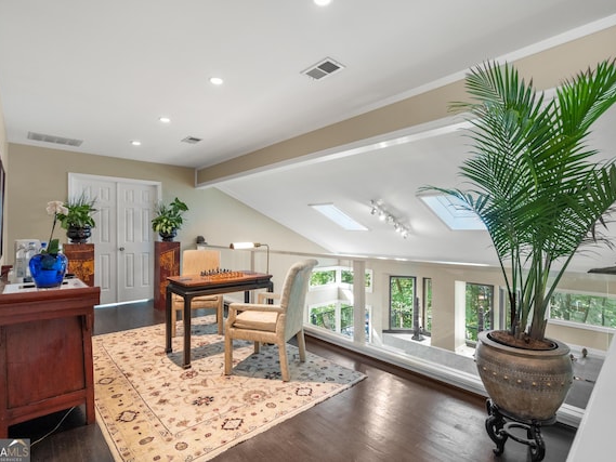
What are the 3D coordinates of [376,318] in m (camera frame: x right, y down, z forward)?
(0.78, 1.00, 3.75)

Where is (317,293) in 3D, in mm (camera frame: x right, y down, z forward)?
(158, 1029, 5395)

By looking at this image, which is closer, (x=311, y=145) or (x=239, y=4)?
(x=239, y=4)

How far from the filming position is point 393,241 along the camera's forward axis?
257 inches

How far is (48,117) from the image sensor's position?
3787 millimetres

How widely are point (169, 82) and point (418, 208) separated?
150 inches

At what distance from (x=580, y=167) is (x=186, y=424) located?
8.87ft

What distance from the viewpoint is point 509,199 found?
1.75 m

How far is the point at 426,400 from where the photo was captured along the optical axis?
2492 millimetres

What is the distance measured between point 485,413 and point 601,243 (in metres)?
3.88

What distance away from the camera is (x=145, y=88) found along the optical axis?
2999 millimetres

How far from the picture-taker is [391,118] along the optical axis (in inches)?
125

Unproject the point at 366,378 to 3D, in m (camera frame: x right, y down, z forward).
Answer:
(0.51, 1.29, 2.89)

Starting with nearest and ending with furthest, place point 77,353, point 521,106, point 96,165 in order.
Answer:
point 521,106 → point 77,353 → point 96,165

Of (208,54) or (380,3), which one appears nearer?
(380,3)

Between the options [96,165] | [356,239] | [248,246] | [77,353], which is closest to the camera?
[77,353]

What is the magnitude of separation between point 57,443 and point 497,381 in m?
2.59

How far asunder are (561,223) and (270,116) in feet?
9.53

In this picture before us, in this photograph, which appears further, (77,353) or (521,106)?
(77,353)

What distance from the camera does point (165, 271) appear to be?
5593 mm

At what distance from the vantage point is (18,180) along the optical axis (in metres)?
4.82

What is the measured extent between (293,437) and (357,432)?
410 millimetres

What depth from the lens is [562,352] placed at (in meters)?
1.69
